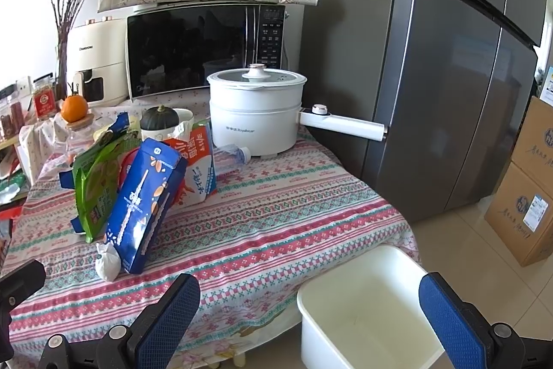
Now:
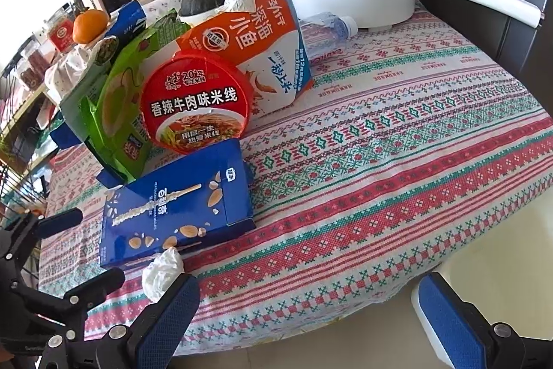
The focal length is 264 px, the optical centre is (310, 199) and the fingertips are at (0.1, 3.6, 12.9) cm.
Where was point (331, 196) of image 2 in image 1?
[221, 248]
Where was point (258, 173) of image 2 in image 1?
[180, 236]
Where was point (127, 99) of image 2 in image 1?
[99, 181]
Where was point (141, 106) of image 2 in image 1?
[107, 188]
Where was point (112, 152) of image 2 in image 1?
[84, 212]
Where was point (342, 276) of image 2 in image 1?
[224, 286]
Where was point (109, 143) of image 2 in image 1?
[86, 204]
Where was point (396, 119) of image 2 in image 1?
[265, 211]
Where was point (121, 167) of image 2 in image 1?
[86, 225]
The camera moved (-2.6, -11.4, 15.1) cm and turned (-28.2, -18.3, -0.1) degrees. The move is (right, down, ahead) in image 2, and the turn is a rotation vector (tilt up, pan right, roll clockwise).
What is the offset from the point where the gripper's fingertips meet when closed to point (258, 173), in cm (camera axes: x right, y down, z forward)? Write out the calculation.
Same point in image 1: (180, 236)
Lens distortion: too large to triangulate
Depth: about 24.8 cm
Right of the camera = (x - centre x) * depth / focal length = (258 - 310) * 24.8 / 264 = -4.9 cm
Down from the camera = (y - centre y) * depth / focal length = (173 - 199) * 24.8 / 264 = -2.4 cm
From the fingertips = (right, down, depth) - fingertips = (-4.9, -2.4, 24.8) - (0.1, 3.6, 12.9) = (-5.0, -6.0, 11.9) cm
Between the fingers? no
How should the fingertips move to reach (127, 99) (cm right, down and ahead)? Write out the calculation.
Same point in image 1: (99, 181)
Lens distortion: too large to triangulate
Depth: about 21.2 cm
Right of the camera: about -19.2 cm
Down from the camera: about -10.4 cm
From the fingertips = (right, down, depth) - fingertips = (-19.2, -10.4, 21.2) - (0.1, 3.6, 12.9) = (-19.3, -14.0, 8.3) cm
Between the fingers? no
